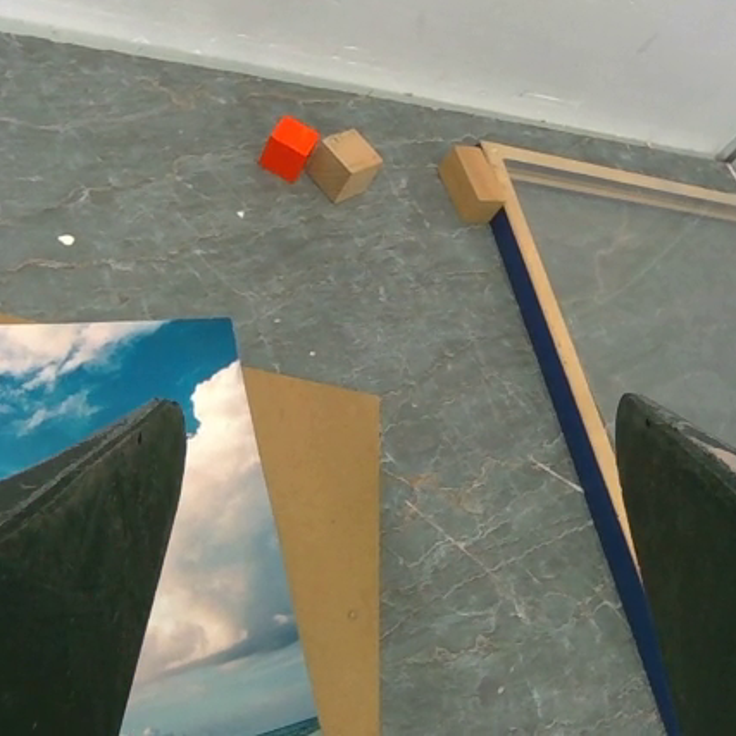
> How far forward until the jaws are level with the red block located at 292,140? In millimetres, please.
About 291 millimetres along the axis.
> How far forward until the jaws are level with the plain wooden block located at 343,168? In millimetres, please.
About 282 millimetres along the axis.
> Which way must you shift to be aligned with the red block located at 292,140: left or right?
Left, judging by the image.
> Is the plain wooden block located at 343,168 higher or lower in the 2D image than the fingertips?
The plain wooden block located at 343,168 is higher in the 2D image.
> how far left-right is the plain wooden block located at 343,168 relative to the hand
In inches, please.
I'd say 1.4 inches left.
